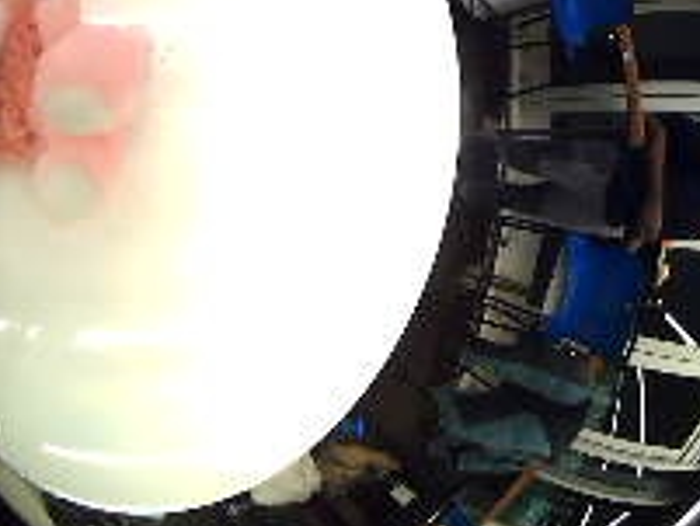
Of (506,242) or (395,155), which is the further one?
(506,242)

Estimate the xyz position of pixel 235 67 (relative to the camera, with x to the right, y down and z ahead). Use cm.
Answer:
(-8.8, -13.5, 14.4)

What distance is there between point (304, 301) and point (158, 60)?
0.750 feet

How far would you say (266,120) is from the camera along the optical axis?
6.78 inches

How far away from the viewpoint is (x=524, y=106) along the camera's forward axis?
5.986 feet

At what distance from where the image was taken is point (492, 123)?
1.63 meters

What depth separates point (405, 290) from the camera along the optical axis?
32.4 cm

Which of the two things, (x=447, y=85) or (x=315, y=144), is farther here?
(x=447, y=85)

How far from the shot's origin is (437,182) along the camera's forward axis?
0.30 meters

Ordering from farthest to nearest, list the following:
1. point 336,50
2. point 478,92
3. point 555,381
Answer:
1. point 478,92
2. point 555,381
3. point 336,50

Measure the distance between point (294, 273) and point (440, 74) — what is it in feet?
0.94

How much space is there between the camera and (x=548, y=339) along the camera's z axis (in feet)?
3.53

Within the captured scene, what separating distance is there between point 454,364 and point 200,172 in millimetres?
2471

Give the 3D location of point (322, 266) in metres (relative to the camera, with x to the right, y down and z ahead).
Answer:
(-0.026, 0.004, 0.245)

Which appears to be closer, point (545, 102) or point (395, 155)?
point (395, 155)

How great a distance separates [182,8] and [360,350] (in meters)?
0.37

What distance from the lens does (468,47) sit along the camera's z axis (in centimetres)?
126.3

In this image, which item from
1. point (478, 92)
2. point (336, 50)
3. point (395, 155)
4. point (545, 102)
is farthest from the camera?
point (545, 102)

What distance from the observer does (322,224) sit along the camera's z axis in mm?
231

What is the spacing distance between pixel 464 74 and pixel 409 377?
6.967 feet

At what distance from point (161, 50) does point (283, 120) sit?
10.7cm

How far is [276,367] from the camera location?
0.831 feet

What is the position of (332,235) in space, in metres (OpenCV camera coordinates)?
(-0.016, -0.025, 0.240)
